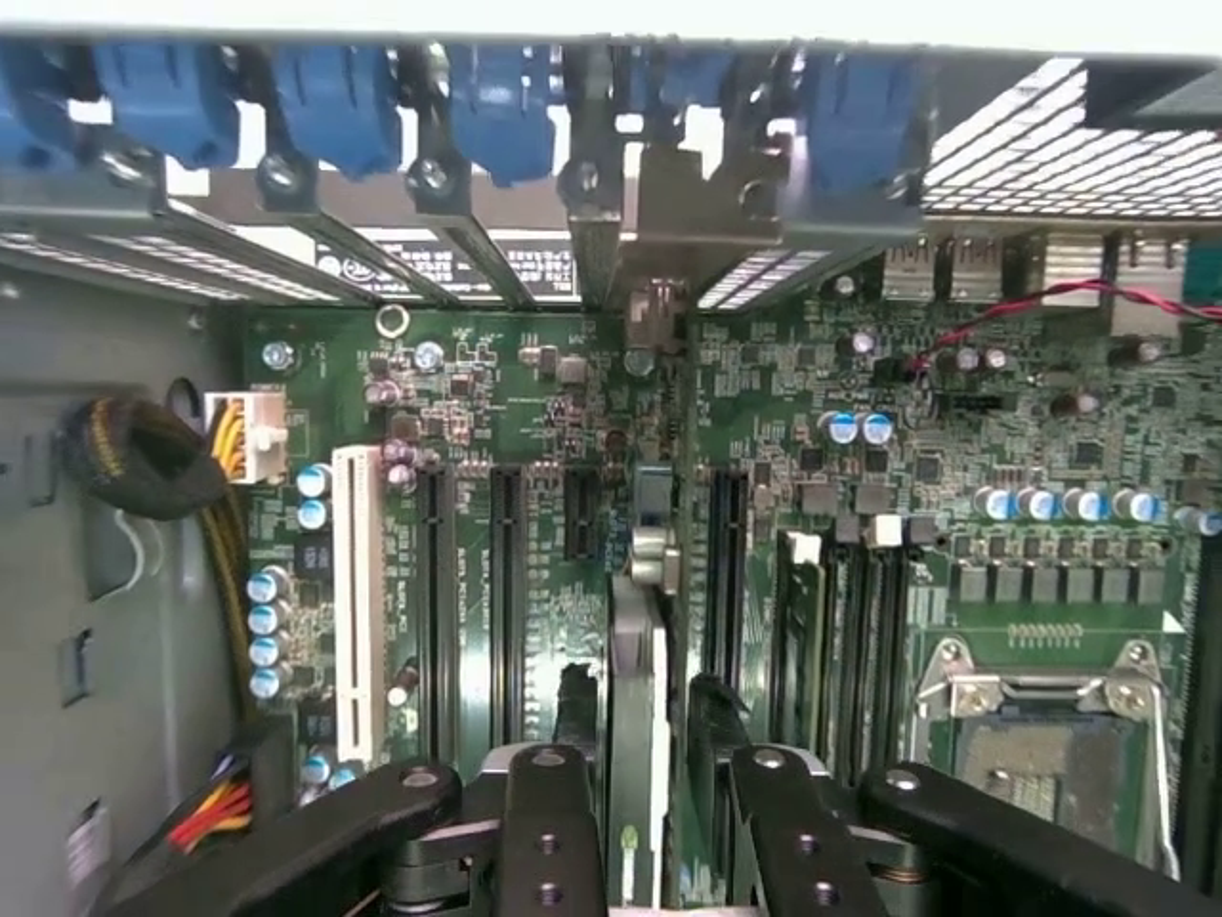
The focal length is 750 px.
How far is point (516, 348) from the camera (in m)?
0.210
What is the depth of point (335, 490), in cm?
20.0
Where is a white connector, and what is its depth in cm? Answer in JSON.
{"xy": [354, 463], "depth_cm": 20.0}
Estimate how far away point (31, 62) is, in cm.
8.7
